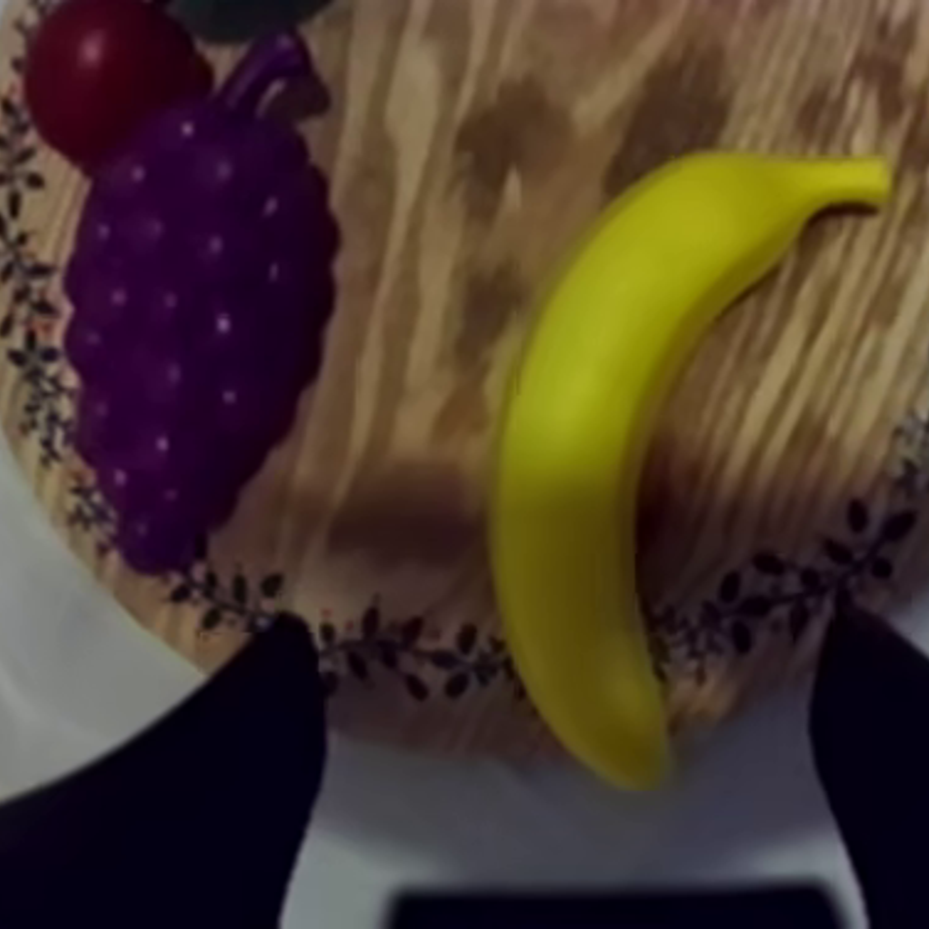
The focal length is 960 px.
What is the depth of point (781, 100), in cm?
23.3
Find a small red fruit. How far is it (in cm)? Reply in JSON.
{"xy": [114, 63], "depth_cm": 22.0}
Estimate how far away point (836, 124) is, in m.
0.23
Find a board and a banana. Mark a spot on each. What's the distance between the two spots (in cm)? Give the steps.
Board: pixel (858, 403), depth: about 22.6 cm
Banana: pixel (690, 235), depth: about 21.2 cm
Difference across the image: about 5.7 cm
Depth difference = 22.6 - 21.2 = 1.4 cm
Straight-line distance = sqrt(difference across the image^2 + depth difference^2) = sqrt(5.7^2 + 1.4^2) = 5.9 cm
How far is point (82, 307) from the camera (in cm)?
21.2
